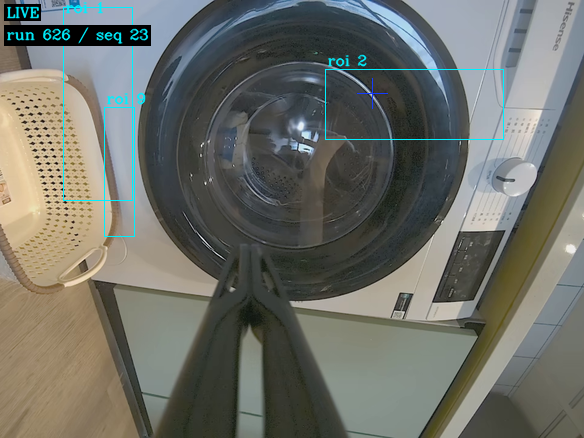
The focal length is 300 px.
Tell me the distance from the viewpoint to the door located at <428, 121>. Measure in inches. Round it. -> 15
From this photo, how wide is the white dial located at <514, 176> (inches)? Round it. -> 2
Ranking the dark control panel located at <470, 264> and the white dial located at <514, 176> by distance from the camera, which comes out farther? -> dark control panel
